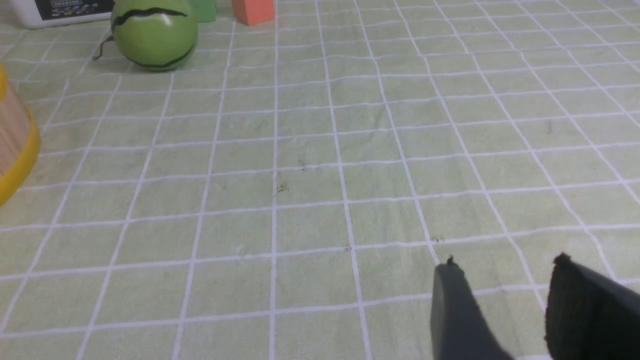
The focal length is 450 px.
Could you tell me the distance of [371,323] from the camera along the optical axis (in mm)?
243

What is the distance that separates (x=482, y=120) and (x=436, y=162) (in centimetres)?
7.0

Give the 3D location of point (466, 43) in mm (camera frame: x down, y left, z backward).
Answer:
(-152, -144, -478)

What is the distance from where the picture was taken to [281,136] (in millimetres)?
370

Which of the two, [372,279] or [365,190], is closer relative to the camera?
[372,279]

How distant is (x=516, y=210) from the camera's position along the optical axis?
11.88 inches

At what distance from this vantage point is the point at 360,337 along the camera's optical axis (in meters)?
0.24

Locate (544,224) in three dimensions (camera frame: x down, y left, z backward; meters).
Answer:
(0.023, -0.137, -0.292)

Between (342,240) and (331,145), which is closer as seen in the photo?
(342,240)

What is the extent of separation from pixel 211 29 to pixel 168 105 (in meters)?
0.16

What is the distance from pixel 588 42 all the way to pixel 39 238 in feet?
1.72

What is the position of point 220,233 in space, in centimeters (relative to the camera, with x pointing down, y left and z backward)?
(2.9, 7.1, -29.3)

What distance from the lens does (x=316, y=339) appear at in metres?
0.24

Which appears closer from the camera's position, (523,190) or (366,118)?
(523,190)

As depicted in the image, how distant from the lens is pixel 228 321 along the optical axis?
247 mm

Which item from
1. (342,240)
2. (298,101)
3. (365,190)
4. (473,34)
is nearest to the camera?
(342,240)

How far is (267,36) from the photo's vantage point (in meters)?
0.51

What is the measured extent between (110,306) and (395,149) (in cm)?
22.2

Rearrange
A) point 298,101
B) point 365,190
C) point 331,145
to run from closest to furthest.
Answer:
point 365,190
point 331,145
point 298,101

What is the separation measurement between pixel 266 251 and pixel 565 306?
0.667ft

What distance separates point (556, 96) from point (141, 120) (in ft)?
1.19

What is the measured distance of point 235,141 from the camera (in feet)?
1.20

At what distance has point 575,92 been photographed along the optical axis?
0.41 metres
